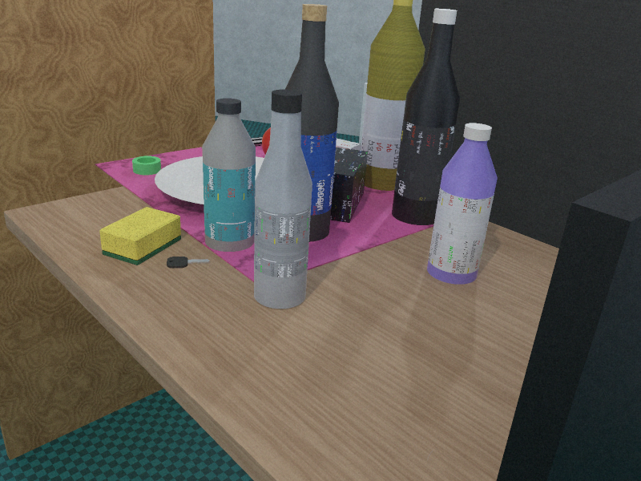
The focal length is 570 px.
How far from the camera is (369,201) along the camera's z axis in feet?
3.093

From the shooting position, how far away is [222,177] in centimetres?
70.7

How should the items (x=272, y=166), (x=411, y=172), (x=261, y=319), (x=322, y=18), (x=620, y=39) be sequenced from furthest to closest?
(x=620, y=39)
(x=411, y=172)
(x=322, y=18)
(x=261, y=319)
(x=272, y=166)

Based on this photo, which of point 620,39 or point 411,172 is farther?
point 620,39

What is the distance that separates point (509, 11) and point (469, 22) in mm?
94

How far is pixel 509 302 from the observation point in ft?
2.240

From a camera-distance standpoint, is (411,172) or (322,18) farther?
(411,172)

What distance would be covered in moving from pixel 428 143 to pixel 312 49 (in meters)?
0.218

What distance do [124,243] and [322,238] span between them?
10.34 inches

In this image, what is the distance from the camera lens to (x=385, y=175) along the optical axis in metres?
0.981

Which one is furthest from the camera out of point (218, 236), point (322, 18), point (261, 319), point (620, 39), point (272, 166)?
point (620, 39)

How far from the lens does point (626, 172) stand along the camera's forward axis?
1076 millimetres

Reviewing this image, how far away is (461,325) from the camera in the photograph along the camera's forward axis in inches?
24.92

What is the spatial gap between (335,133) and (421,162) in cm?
14.9

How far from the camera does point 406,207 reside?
863 mm

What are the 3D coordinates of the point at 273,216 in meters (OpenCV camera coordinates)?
(-0.048, -0.025, 0.589)

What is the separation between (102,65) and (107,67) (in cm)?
1.3

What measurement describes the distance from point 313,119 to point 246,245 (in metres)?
0.187

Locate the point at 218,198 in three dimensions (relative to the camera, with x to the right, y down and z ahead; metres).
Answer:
(-0.128, -0.053, 0.720)

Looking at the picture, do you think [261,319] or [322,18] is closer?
[261,319]

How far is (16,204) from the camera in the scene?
45.69 inches

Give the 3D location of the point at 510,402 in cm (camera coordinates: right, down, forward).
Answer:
(17.3, 14.8, 52.3)

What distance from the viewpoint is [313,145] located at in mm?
733
